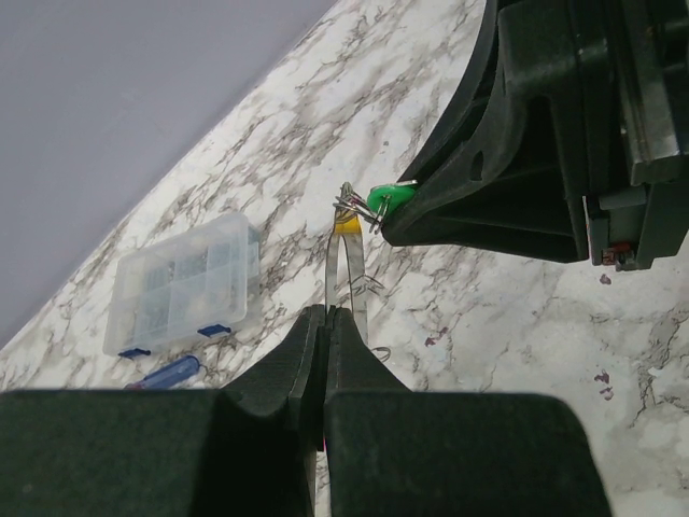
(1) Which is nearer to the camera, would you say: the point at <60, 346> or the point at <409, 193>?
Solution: point at <409, 193>
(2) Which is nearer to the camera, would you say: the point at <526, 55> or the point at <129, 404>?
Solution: point at <129, 404>
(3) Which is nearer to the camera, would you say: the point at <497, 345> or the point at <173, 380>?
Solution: point at <497, 345>
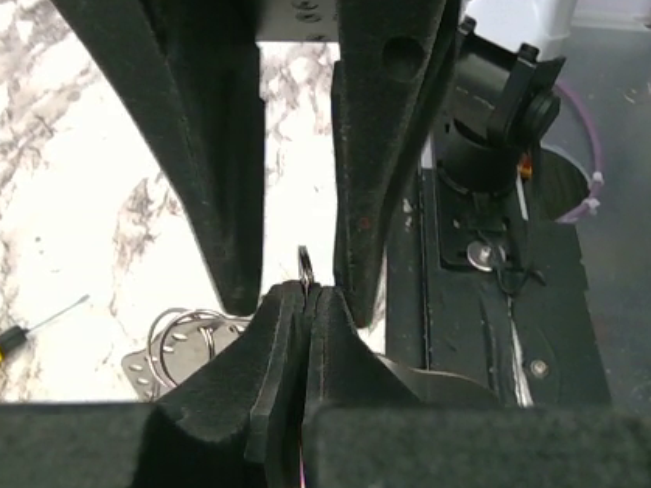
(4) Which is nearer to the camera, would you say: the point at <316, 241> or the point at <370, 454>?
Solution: point at <370, 454>
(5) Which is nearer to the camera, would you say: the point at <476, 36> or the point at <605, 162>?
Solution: point at <476, 36>
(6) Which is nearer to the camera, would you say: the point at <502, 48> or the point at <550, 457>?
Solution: point at <550, 457>
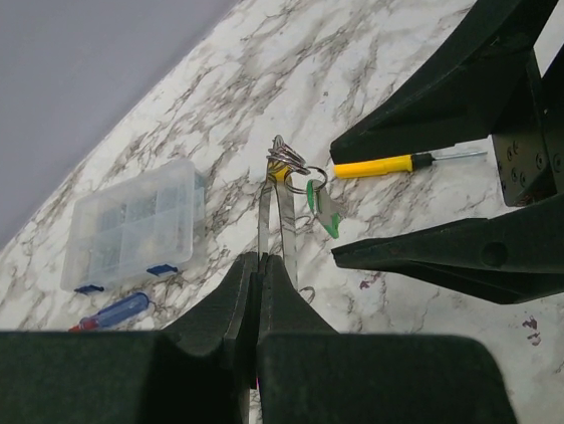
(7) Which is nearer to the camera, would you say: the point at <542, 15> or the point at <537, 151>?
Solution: point at <542, 15>
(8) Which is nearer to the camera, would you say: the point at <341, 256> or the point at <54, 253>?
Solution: point at <341, 256>
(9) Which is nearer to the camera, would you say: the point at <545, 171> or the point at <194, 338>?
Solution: point at <194, 338>
